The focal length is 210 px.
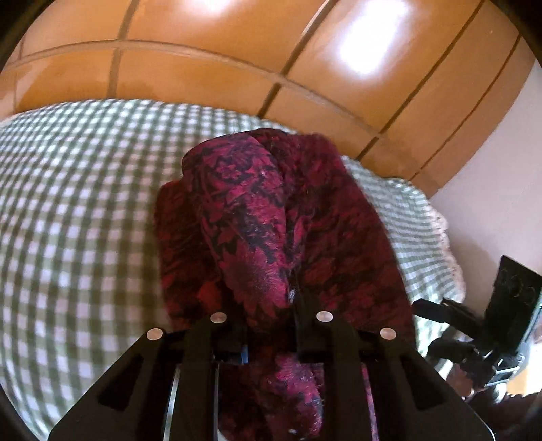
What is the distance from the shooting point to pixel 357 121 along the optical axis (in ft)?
1.734

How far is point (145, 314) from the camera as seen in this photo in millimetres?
163

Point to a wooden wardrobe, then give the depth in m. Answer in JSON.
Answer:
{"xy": [237, 61], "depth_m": 0.340}

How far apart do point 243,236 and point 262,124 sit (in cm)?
43.3

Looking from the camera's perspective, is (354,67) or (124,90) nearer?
(124,90)

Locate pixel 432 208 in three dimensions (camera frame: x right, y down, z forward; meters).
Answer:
(0.789, -0.086, 0.795)

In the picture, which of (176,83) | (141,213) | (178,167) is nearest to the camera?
(141,213)

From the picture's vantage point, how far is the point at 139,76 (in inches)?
11.65

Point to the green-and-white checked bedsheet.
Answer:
(85, 204)

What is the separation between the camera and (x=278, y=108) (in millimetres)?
462

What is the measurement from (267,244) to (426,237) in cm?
82.3

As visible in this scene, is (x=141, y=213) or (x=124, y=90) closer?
(x=141, y=213)

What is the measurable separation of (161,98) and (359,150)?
611 mm

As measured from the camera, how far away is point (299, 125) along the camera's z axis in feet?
1.689

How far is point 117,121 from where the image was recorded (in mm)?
270

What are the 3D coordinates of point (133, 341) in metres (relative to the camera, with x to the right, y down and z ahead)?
(-0.128, 0.107, 0.143)

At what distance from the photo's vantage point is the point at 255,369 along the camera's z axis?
0.086m

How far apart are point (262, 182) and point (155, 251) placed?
154 mm

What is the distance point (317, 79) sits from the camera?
1.333 feet
